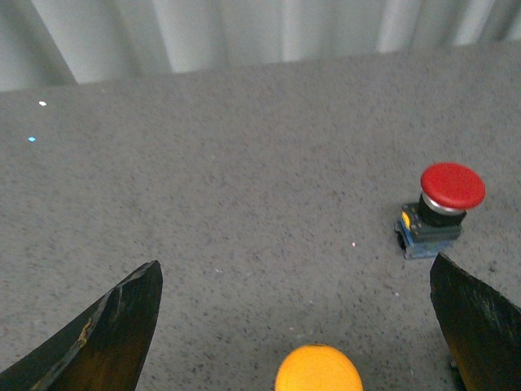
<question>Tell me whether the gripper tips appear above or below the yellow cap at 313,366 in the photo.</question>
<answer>above</answer>
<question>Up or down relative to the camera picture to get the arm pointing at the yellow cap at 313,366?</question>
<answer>down</answer>
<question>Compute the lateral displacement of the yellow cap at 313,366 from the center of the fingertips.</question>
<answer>right by 0.5 inches</answer>
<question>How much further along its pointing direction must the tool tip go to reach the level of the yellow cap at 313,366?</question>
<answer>0.3 inches</answer>
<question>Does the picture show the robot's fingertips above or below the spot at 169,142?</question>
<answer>below</answer>
